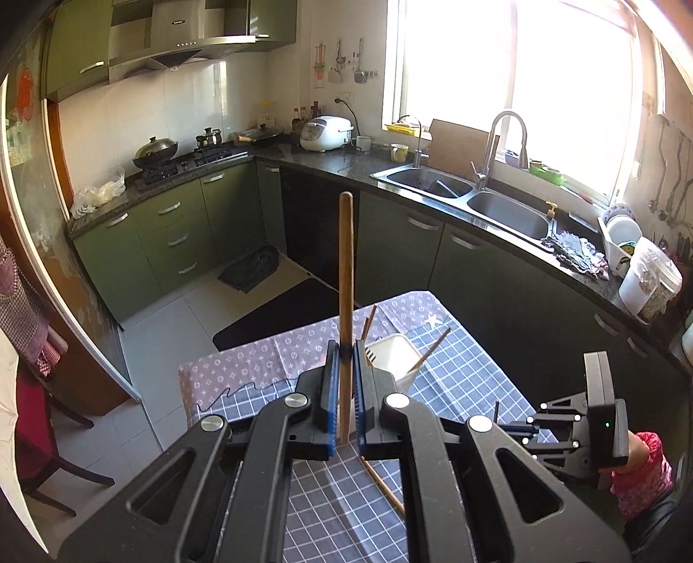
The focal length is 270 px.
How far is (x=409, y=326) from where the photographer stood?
571 millimetres

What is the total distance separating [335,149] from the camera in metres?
1.531

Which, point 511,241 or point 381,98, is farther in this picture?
point 381,98

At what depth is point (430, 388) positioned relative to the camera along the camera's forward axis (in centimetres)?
45.1

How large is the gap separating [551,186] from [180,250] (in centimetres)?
210.4

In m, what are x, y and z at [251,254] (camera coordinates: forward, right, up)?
(1.932, -0.702, 0.222)

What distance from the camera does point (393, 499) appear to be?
0.296 meters

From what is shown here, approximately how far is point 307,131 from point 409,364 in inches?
60.16

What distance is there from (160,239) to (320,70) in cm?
154.6

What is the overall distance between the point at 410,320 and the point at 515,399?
296 mm

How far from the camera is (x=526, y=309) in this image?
0.770m

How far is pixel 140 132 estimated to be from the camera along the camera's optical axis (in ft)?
3.961

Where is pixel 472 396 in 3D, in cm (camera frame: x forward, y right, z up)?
(43.5, 24.6, -21.4)

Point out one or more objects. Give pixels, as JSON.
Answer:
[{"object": "chopstick", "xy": [345, 277]}]

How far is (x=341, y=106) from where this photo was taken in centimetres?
150.8

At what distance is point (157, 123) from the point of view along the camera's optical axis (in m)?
1.275

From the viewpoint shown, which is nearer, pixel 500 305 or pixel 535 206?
pixel 500 305

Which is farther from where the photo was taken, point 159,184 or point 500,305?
point 159,184
